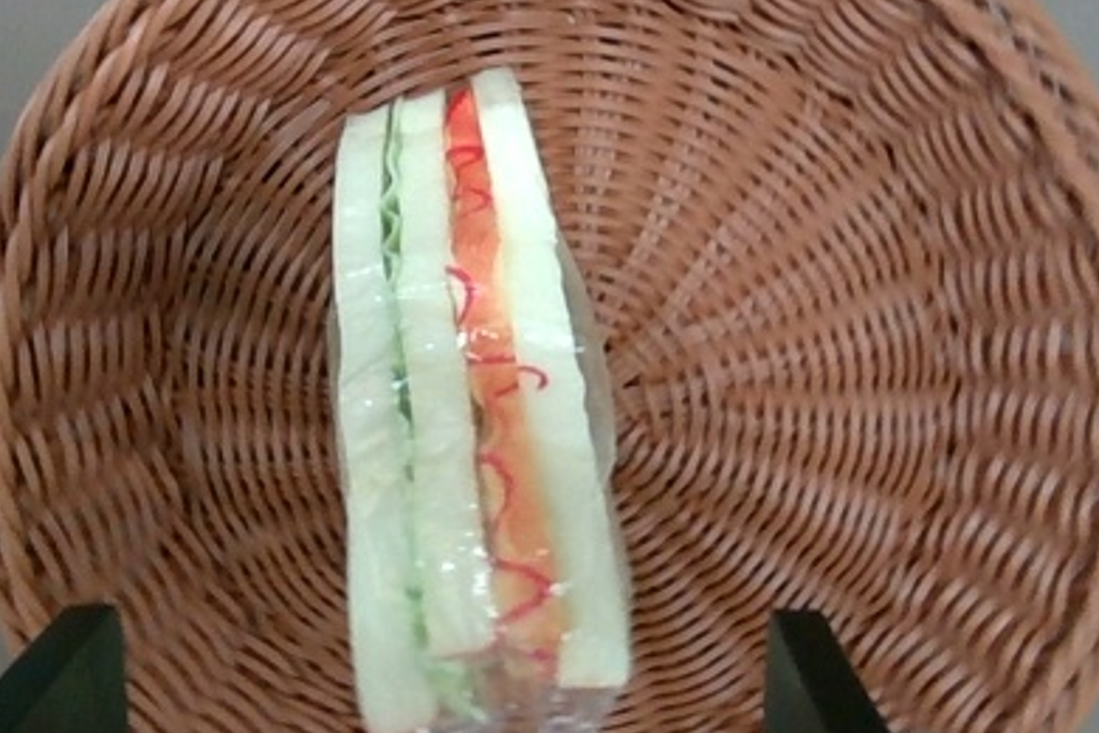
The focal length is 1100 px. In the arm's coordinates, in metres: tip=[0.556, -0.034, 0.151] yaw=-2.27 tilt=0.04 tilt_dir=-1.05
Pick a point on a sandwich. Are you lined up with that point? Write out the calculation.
Sandwich: pixel (472, 429)
Going straight down, the gripper lands at: (463, 542)
Gap right in the image ≈ 0.001 m
Gap up in the image ≈ 0.016 m
Image right, in the arm's axes = (cos(yaw), sin(yaw)) = (cos(-2.27), sin(-2.27)) = (-0.644, -0.765)
Image up, in the arm's axes = (-sin(yaw), cos(yaw)) = (0.765, -0.644)
Move = gap right * image right + gap up * image up = 0.001 * (-0.644, -0.765) + 0.016 * (0.765, -0.644) = (0.012, -0.011) m
Goal = tip + move = (0.556, -0.034) + (0.012, -0.011) = (0.568, -0.045) m
Distance to move = sqrt(0.012^2 + (-0.011)^2) = 0.016 m
Lined up (within 0.02 m)? 0.016 < 0.02, so yes
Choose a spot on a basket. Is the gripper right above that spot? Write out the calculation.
Basket: pixel (866, 238)
Going straight down, the gripper lands at: (463, 542)
Gap right in the image ≈ 0.105 m
Gap up in the image ≈ 0.045 m
Image right, in the arm's axes = (cos(yaw), sin(yaw)) = (cos(-2.27), sin(-2.27)) = (-0.644, -0.765)
Image up, in the arm's axes = (-sin(yaw), cos(yaw)) = (0.765, -0.644)
Move = gap right * image right + gap up * image up = 0.105 * (-0.644, -0.765) + 0.045 * (0.765, -0.644) = (-0.033, -0.109) m
Goal = tip + move = (0.556, -0.034) + (-0.033, -0.109) = (0.523, -0.143) m
Distance to move = sqrt((-0.033)^2 + (-0.109)^2) = 0.114 m
Lined up (within 0.02 m)? 0.114 >= 0.02, so no
